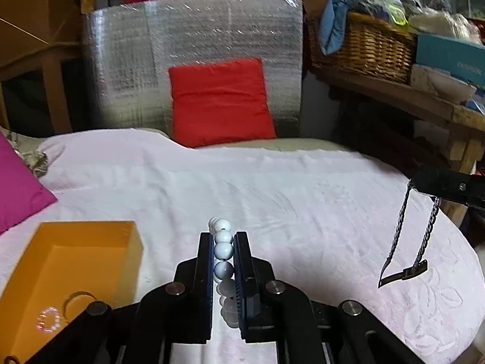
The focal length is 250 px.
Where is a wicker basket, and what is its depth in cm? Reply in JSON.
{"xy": [363, 46], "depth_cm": 64.7}
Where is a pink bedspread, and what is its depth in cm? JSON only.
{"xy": [281, 189], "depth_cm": 56.0}
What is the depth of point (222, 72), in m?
1.006
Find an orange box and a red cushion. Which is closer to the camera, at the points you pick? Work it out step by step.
Orange box: at (28, 283), depth ≈ 30.1 cm
Red cushion: at (220, 99), depth ≈ 96.7 cm
Comparison: 30.1 < 96.7
Closer: orange box
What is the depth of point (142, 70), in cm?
103.5
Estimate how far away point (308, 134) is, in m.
1.240
